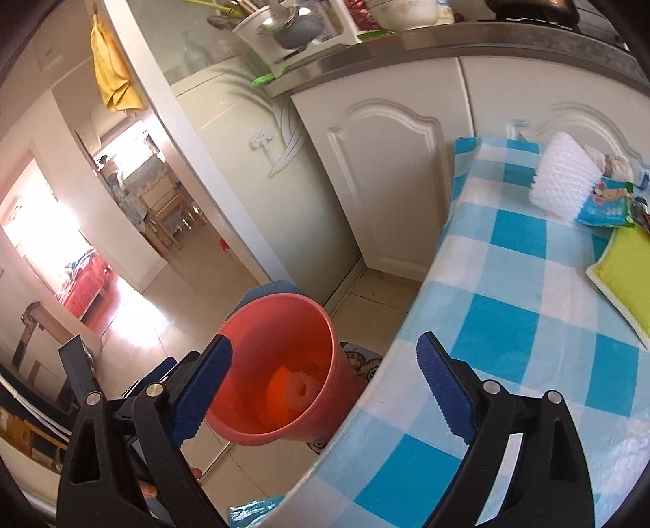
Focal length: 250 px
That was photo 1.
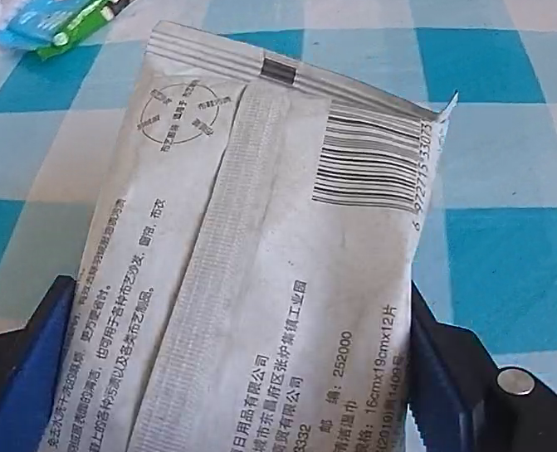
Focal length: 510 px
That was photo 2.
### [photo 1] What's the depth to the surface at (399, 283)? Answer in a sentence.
I'd say 91.5 cm.

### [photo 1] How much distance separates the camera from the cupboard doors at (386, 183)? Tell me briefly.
55.6 cm.

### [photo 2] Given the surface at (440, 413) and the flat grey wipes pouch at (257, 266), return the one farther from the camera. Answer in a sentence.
The flat grey wipes pouch at (257, 266) is more distant.

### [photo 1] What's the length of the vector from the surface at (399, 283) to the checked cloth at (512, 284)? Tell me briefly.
Somewhere around 77.4 cm.

